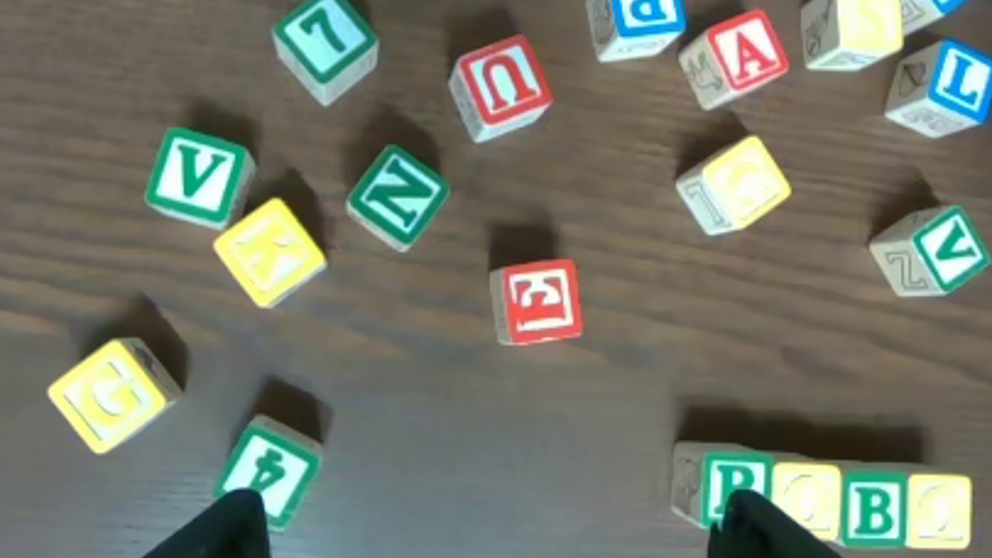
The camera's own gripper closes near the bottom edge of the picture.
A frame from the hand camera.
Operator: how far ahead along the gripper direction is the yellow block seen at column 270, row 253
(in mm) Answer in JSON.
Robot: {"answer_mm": 194}
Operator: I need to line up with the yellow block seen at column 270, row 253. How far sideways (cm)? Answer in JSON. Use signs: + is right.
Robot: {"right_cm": -8.0}
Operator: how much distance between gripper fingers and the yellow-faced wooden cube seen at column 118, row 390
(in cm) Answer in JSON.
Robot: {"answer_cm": 22.8}
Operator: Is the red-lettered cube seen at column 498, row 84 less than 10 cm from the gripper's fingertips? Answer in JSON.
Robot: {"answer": false}
